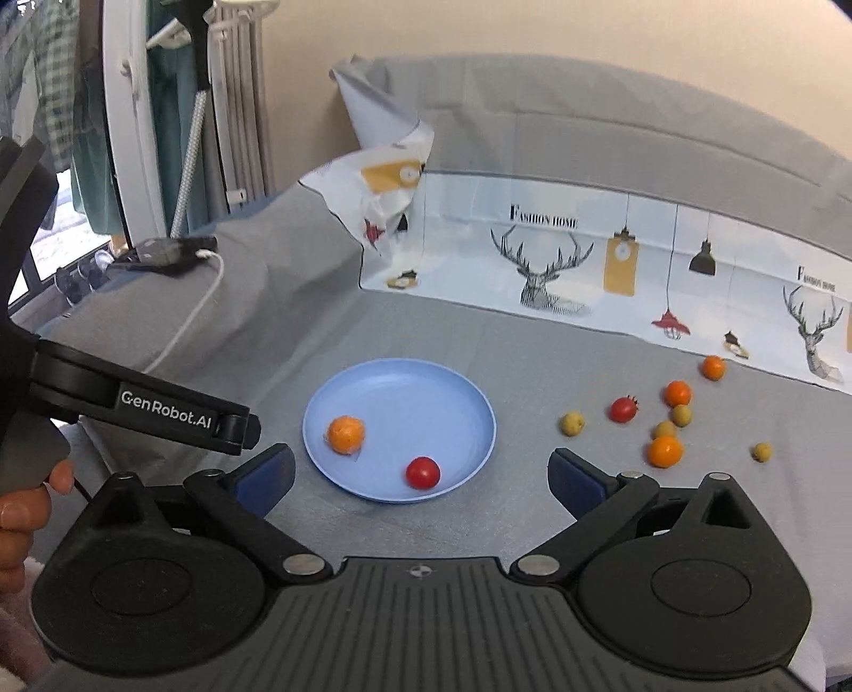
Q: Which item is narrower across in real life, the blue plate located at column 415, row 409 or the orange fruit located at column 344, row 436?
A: The orange fruit
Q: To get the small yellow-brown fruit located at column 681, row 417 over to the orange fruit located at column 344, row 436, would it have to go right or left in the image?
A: Left
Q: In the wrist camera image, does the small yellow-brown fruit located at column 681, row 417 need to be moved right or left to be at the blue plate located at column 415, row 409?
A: Left
